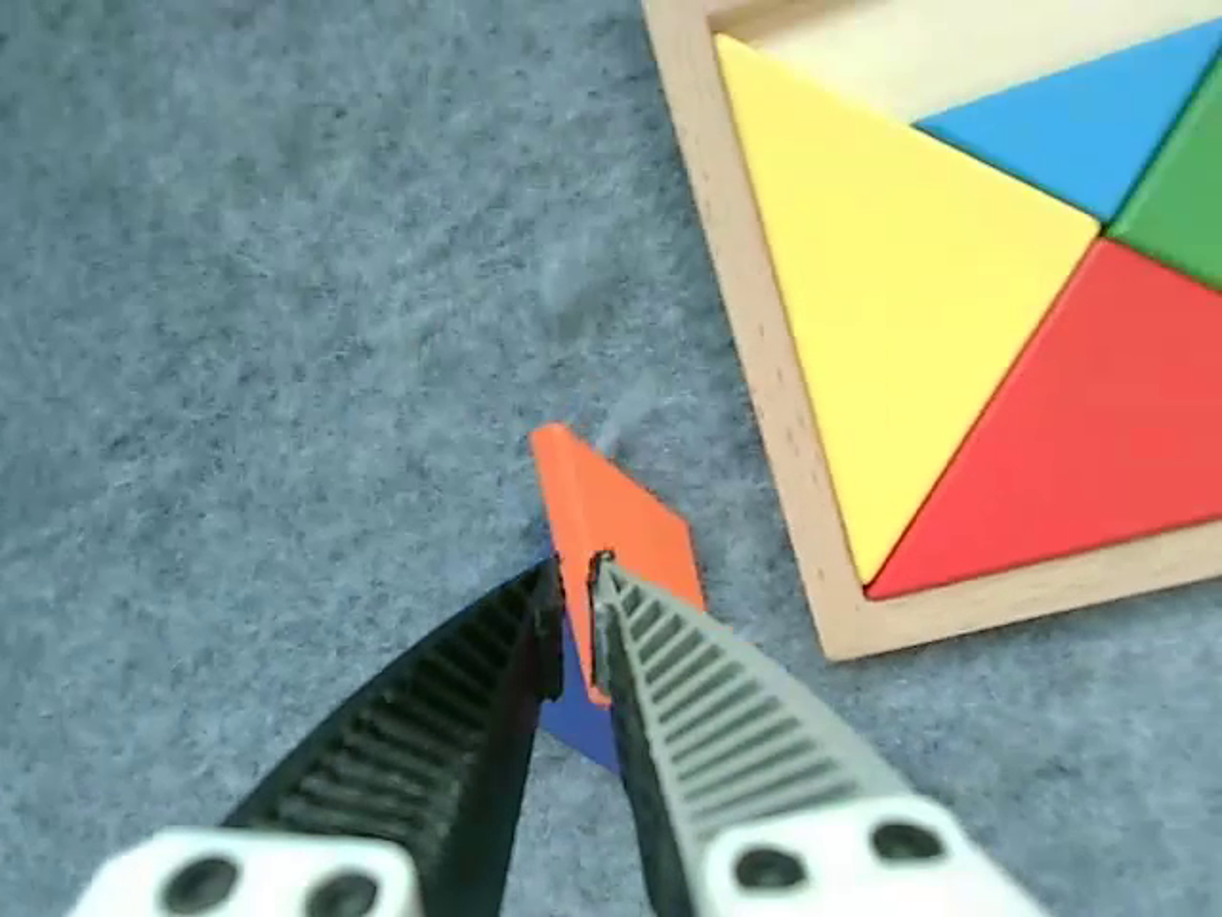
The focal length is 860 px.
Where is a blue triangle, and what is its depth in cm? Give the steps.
Position in the image: (1075, 132)
Endpoints: (1068, 70), (1116, 211)
Size in pixels = √((1116 - 1068)² + (211 - 70)²) = 149 px
Real size ≈ 2.3 cm
Depth = focal length · real size / size in pixels = 860 · 2.3 / 149 = 13.3 cm
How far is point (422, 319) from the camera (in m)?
0.17
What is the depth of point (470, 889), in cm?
8.7
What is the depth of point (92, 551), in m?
0.18
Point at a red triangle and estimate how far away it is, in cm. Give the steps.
Position in the image: (1093, 449)
Endpoints: (988, 407), (1170, 526)
Size in pixels = √((1170 - 988)² + (526 - 407)²) = 217 px
Real size ≈ 3.5 cm
Depth = focal length · real size / size in pixels = 860 · 3.5 / 217 = 13.9 cm
